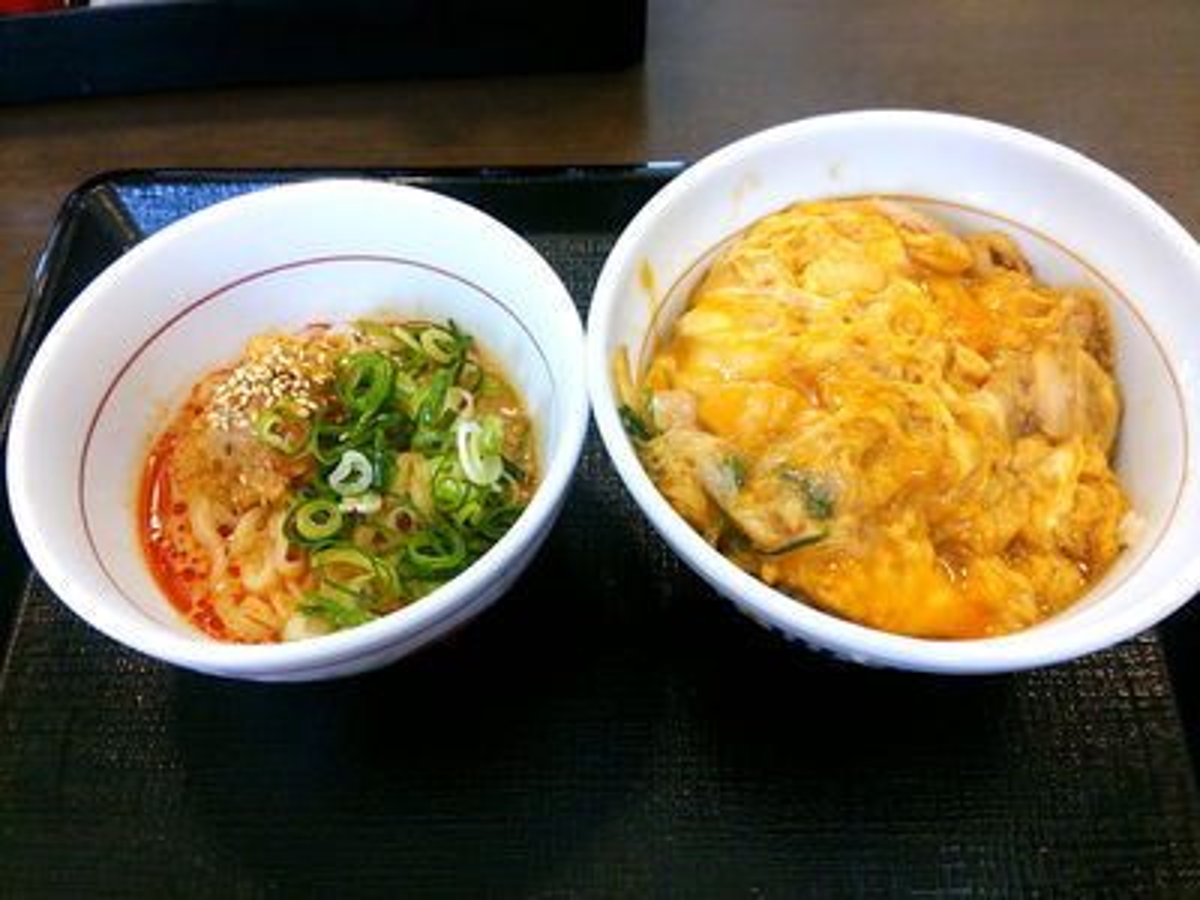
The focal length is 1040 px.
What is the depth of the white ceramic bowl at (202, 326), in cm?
28.9
